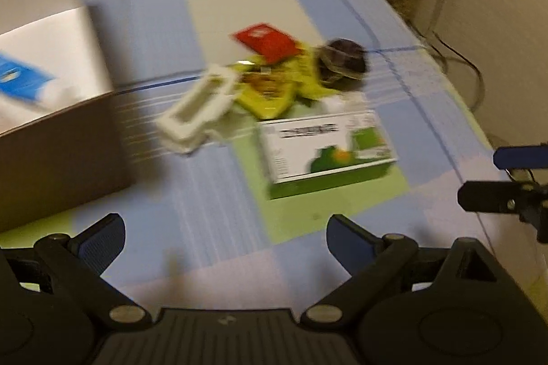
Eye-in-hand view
<question>Okay, the box at 320,152 versus the red snack packet: which one's closer to the camera?</question>
<answer>box</answer>
<question>To grasp the box at 320,152, what opening width is needed? [mm] Digits only.</question>
<answer>60</answer>
